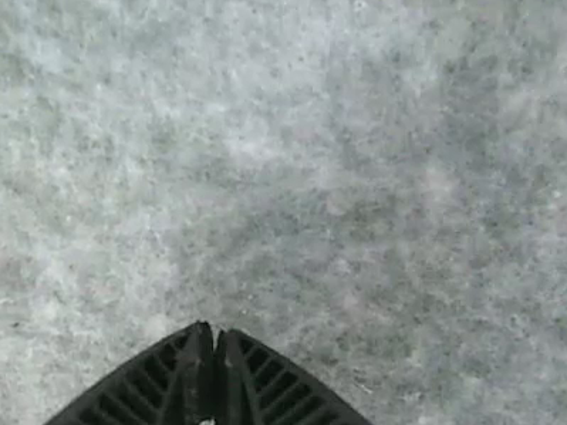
I want to know how far the spot at pixel (331, 134) is from the camera. (Unit: cm) Just the number.
Answer: 13.9
depth from camera for the spot at pixel (108, 16)
(Unit: cm) Just the number.
Answer: 13.2
From this vantage point, how far off is the spot at pixel (537, 95), in cm? Just the number.
Answer: 14.3
